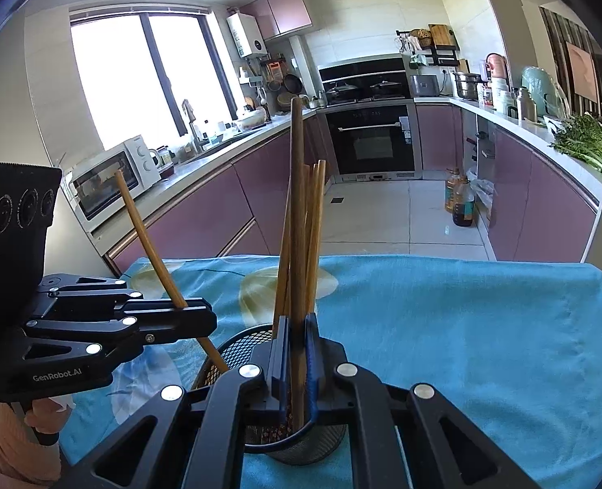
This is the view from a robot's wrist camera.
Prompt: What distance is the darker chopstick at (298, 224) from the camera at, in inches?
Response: Looks like 5.4 in.

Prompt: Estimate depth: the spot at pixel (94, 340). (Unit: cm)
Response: 7.5 cm from the camera.

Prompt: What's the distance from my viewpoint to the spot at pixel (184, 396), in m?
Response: The camera is 0.060 m from the spot at pixel (184, 396).

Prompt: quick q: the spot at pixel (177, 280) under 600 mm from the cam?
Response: yes

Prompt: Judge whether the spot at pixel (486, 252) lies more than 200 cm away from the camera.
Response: no

